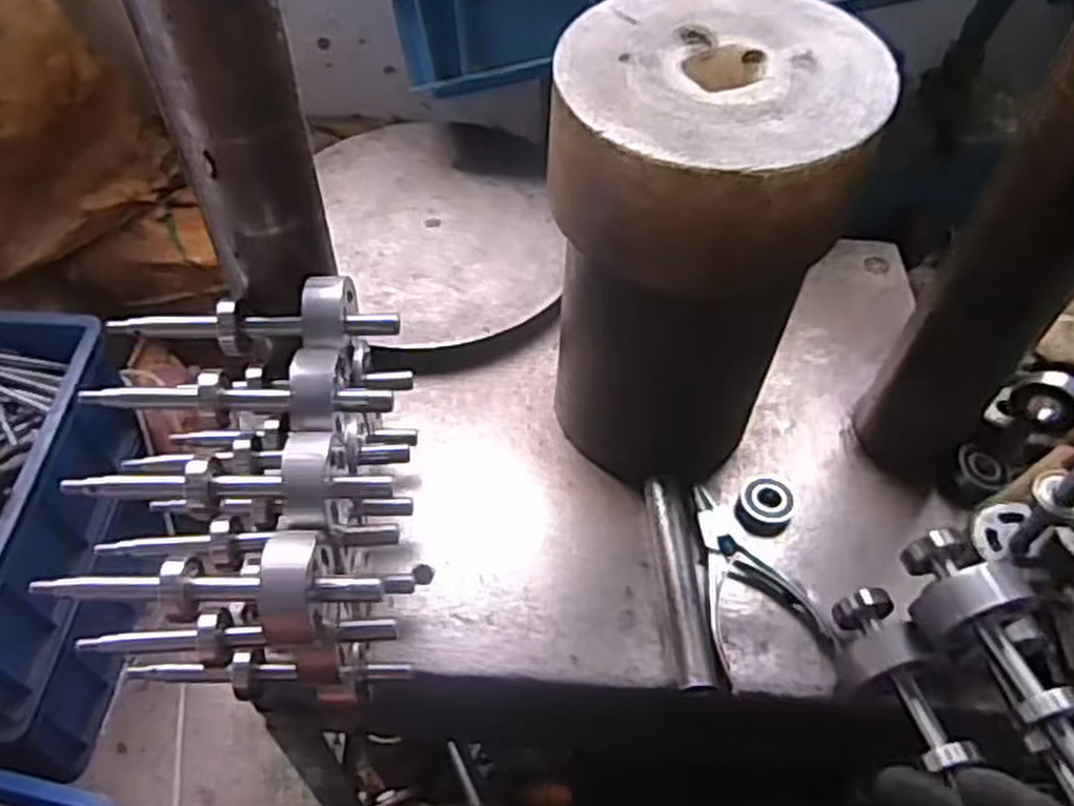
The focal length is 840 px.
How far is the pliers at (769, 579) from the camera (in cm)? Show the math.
Edges: (703, 488), (729, 680)
True size across the view ~ 11.5 cm
Size in pixels = sqrt((729 - 703)**2 + (680 - 488)**2) = 194 px
Depth = focal length * true size / size in pixels = 840 * 11.5 / 194 = 49.8 cm
